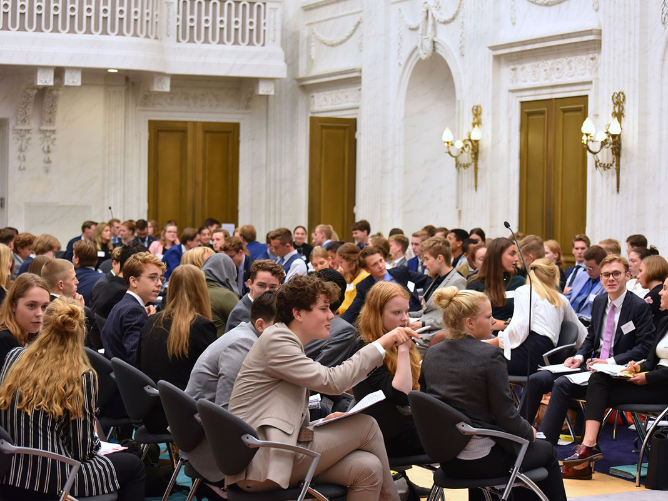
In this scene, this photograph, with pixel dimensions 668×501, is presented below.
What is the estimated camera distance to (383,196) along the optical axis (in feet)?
45.7

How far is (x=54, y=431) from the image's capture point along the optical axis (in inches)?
143

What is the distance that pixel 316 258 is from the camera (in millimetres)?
8164

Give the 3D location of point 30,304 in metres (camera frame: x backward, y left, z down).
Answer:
(-4.22, 1.44, 0.26)

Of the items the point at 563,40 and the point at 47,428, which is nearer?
the point at 47,428

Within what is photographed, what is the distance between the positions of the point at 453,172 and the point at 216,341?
30.4 ft

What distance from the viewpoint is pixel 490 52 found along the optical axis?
1187 cm

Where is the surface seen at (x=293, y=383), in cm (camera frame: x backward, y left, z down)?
(-376, 17, 57)

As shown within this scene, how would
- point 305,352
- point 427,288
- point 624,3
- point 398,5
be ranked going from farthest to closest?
point 398,5 > point 624,3 > point 427,288 > point 305,352

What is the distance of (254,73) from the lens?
1482cm

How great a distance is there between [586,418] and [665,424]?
85 cm

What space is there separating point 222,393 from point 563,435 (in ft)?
11.1

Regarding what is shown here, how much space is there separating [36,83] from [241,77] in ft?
11.2

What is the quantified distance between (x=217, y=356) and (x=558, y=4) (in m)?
8.32

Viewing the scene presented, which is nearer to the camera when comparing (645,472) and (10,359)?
(10,359)

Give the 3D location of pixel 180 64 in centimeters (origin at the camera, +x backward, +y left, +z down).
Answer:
(-1458, 253, -307)

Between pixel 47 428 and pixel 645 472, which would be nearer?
pixel 47 428

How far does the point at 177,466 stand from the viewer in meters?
4.49

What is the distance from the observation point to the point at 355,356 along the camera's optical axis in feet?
12.6

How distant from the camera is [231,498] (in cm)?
375

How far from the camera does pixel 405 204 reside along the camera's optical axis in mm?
13810

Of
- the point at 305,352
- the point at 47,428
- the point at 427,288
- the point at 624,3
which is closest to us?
the point at 47,428

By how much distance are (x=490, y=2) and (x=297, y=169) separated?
5.20 m
